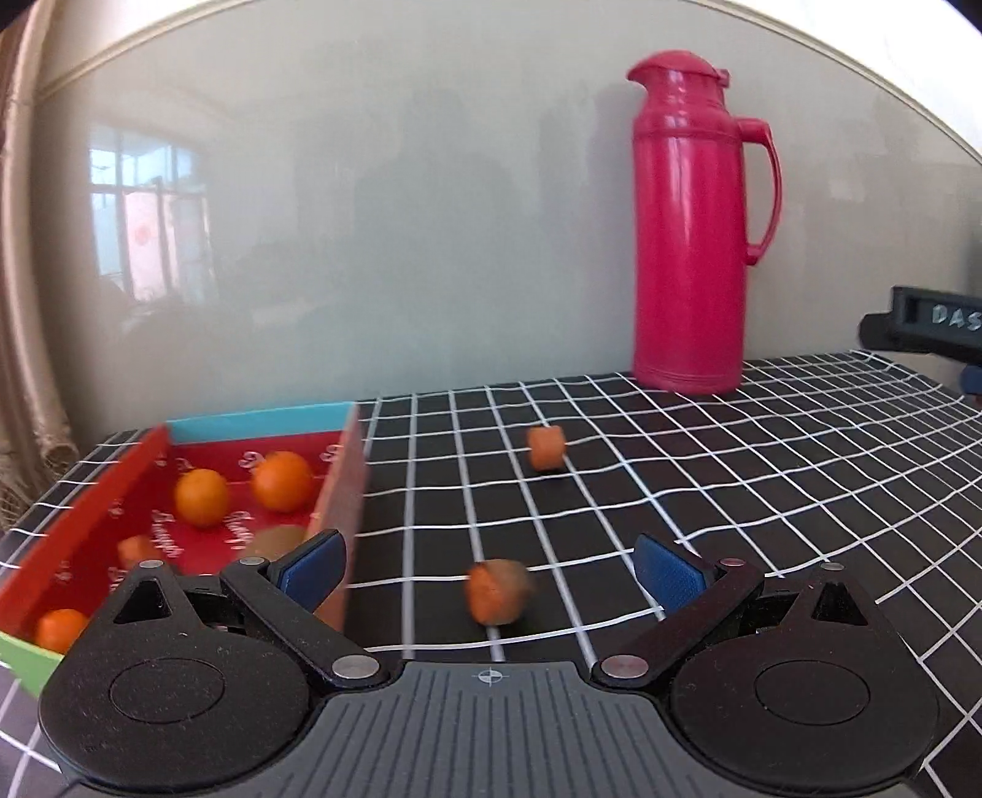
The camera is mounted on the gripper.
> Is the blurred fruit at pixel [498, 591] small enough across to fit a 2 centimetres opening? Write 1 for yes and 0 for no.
0
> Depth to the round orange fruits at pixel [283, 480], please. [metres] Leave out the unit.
0.275
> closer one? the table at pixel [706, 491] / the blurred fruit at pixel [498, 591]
blurred fruit
